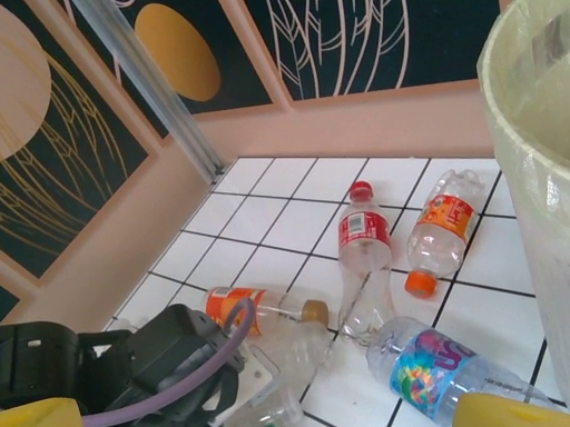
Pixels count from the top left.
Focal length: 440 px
- Would you be wrong to say the big round cream-white bin near (548, 53) is in neither the centre nor the left of the picture?
- no
- To hold on to the bottle near (441, 234) with a single half-width crop, which side should I cut away, right or left?
- left
- Is the left half of the image free of the bottle near (441, 234)?
- yes
- If the big round cream-white bin near (548, 53) slid sideways at a constant speed, which way, left or right, would get it out of the photo later?
- left
